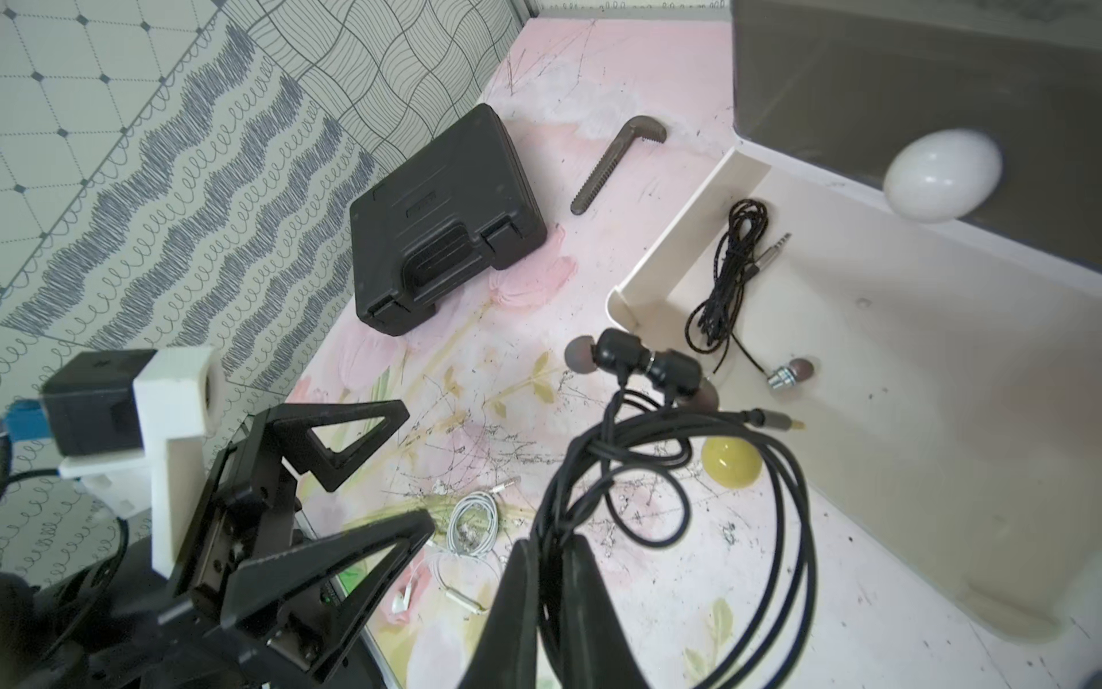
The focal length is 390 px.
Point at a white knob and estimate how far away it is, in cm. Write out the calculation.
Pixel: (943, 175)
Edges: (929, 134), (957, 217)
Size in the image = sqrt((957 - 929)**2 + (217 - 134)**2) = 88 px
Actual size ~ 2.8 cm
Distance from the camera = focal length * actual size / size in the image = 390 * 2.8 / 88 = 12.4 cm
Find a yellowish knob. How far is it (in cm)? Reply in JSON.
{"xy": [729, 457], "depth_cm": 19.1}
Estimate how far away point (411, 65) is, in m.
0.543
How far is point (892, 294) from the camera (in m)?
0.211
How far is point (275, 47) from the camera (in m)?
0.430
